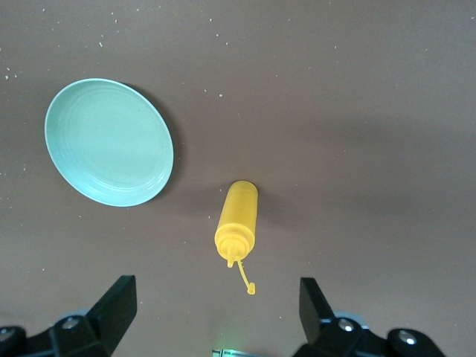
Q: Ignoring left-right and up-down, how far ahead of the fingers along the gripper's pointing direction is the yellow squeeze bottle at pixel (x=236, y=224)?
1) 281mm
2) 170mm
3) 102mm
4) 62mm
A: 2)
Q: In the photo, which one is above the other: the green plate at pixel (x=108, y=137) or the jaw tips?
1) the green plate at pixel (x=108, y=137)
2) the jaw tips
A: 1)
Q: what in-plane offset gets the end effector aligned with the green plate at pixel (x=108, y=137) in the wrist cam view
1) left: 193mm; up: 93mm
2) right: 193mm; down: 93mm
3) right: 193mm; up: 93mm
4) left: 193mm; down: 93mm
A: 1)
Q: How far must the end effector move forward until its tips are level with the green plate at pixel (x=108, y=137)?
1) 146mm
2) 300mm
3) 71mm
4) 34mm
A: 2)
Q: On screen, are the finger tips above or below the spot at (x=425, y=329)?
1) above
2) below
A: 1)
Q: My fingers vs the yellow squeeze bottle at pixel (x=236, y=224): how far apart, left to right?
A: right: 9mm
